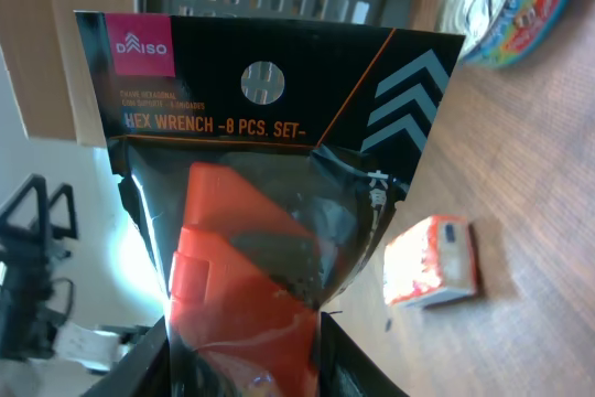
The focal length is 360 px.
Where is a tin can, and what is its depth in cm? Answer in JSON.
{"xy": [505, 25], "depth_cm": 19.9}
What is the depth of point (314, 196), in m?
0.087
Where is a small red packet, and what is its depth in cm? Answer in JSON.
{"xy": [429, 257], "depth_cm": 23.2}
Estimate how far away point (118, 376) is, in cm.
6.1
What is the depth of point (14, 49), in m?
0.870
